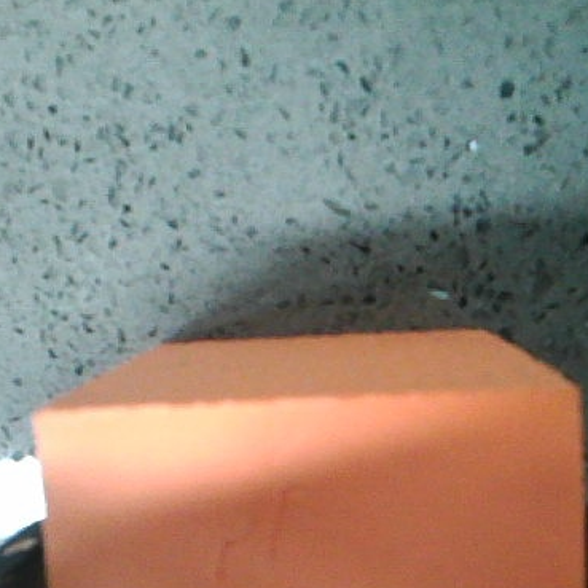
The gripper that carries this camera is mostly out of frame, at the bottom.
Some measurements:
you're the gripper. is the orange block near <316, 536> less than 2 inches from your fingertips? yes
